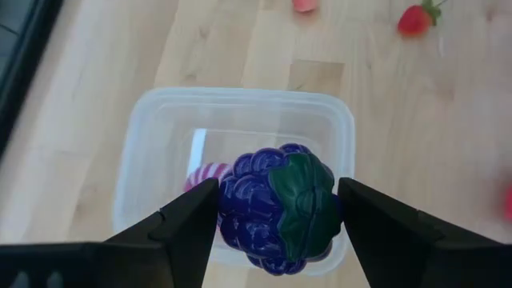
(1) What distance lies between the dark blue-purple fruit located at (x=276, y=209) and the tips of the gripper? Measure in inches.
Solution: About 0.8 inches
